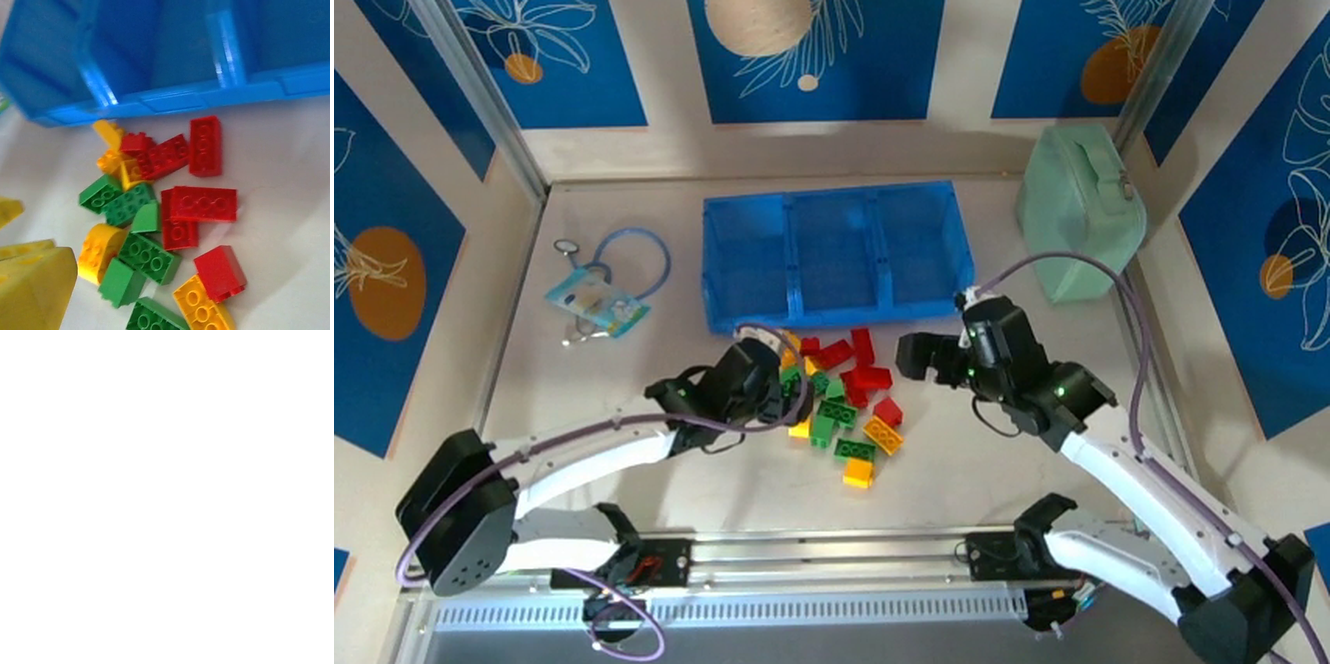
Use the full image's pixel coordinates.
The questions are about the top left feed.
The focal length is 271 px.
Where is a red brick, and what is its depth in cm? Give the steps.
Location: (220, 273)
Endpoints: (209, 250), (231, 295)
Size in the image = √((231 − 209)² + (295 − 250)²) = 50 px
Actual size ≈ 4.3 cm
Distance from the camera = focal length × actual size / size in the image = 271 × 4.3 / 50 = 23.3 cm
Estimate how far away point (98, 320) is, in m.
0.31
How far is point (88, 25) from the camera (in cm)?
29.5
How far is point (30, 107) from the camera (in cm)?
38.0
